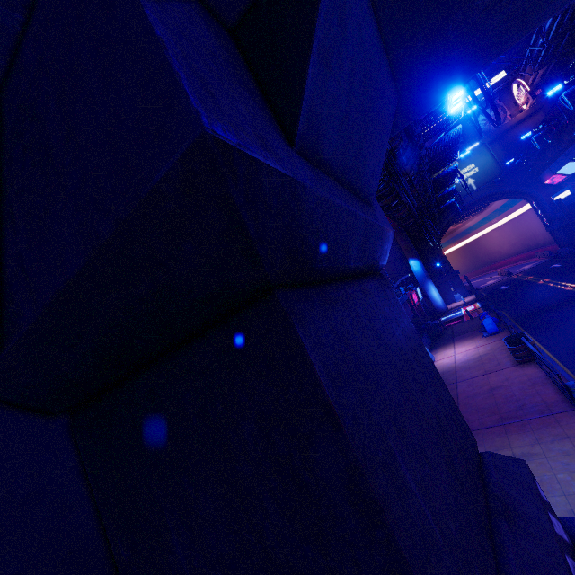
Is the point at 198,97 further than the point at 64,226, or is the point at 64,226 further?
the point at 64,226

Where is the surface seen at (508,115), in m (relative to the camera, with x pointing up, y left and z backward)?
(23.73, -30.42, -39.66)

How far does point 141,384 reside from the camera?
160cm

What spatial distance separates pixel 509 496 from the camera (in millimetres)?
2234

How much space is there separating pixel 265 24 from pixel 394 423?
198 centimetres

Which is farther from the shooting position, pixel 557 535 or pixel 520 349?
pixel 520 349

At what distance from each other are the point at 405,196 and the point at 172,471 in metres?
14.5

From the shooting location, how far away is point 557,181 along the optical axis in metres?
35.0

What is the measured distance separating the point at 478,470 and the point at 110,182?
2.99 meters

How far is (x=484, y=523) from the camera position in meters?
1.76

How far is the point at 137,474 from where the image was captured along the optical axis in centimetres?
167

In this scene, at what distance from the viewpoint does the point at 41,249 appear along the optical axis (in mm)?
1162

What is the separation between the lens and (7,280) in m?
1.35

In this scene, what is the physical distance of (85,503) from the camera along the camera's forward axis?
77.9 inches

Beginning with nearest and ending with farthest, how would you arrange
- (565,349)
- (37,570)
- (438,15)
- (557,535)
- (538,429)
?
(37,570) < (438,15) < (557,535) < (538,429) < (565,349)

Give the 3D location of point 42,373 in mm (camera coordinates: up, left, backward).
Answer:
(-476, 1357, -1594)

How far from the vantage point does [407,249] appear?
1636 inches

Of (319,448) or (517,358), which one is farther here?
(517,358)

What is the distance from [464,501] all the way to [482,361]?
17.5 m

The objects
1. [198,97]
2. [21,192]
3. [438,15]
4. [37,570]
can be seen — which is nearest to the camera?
[198,97]

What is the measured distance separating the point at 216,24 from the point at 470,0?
182 cm

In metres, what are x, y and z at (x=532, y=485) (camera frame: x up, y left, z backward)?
(-1.72, -2.13, -2.50)

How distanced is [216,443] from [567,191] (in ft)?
134
